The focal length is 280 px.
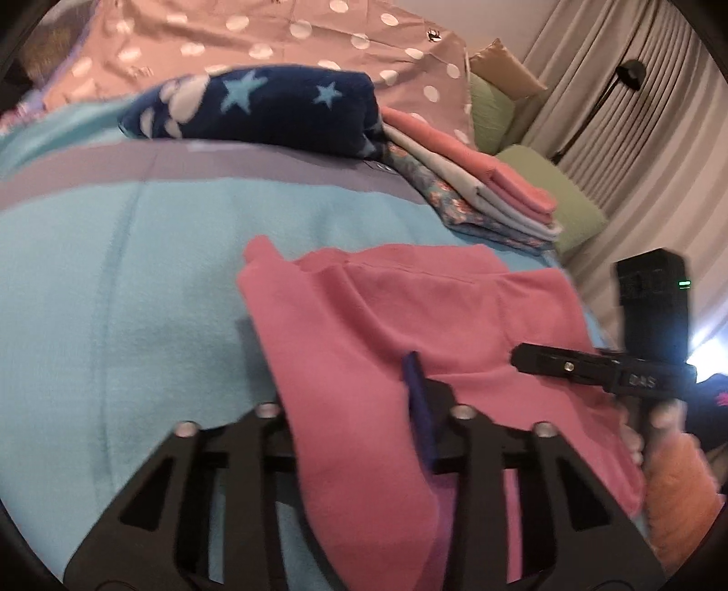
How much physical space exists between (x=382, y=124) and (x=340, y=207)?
0.737 feet

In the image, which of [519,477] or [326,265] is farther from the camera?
[326,265]

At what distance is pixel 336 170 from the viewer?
244 mm

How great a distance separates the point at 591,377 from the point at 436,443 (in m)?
0.133

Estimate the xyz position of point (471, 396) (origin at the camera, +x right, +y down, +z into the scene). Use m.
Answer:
(0.053, 0.054, 0.123)

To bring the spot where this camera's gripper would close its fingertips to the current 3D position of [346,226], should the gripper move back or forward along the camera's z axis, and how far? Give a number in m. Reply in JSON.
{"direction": "forward", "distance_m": 0.057}

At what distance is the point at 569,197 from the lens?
799 mm

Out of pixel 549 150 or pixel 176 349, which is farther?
pixel 549 150

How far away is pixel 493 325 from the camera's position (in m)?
0.164

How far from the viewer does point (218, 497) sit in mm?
63

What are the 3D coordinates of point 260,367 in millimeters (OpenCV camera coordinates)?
(-41, 32, 103)

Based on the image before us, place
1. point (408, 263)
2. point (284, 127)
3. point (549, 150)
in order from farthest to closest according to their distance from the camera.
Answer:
1. point (549, 150)
2. point (284, 127)
3. point (408, 263)

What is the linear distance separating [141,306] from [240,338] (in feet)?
0.161

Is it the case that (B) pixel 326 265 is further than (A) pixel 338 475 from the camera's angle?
Yes

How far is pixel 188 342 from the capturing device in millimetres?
95

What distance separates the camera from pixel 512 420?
11.7cm

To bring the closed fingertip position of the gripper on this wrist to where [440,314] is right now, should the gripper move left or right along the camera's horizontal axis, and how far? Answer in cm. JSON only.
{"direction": "right", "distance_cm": 4.3}

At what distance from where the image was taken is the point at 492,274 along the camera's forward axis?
192 mm

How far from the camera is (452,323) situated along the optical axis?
15.2 centimetres

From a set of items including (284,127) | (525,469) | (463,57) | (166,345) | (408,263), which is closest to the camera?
(525,469)

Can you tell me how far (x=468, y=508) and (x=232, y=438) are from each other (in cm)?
6.4

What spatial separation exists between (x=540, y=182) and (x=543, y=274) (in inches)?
38.80

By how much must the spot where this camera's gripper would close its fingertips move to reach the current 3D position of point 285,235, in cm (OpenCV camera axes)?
(-4.6, -6.6, 2.9)

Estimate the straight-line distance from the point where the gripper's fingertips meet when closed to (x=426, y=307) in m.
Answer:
0.046

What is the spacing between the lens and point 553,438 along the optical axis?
0.061 meters

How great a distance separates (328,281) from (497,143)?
1.360 meters

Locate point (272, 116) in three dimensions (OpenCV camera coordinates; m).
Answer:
(-0.089, -0.169, 0.226)
